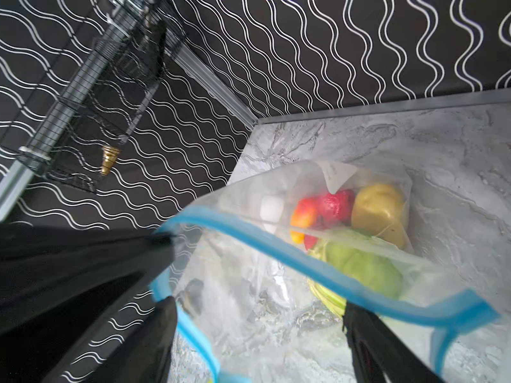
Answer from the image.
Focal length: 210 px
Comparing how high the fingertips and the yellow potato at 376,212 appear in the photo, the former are lower.
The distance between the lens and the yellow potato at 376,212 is 27.3 centimetres.
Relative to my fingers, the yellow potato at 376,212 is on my right.
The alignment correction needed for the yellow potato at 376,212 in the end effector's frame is 15.0 centimetres right and 6.5 centimetres down.
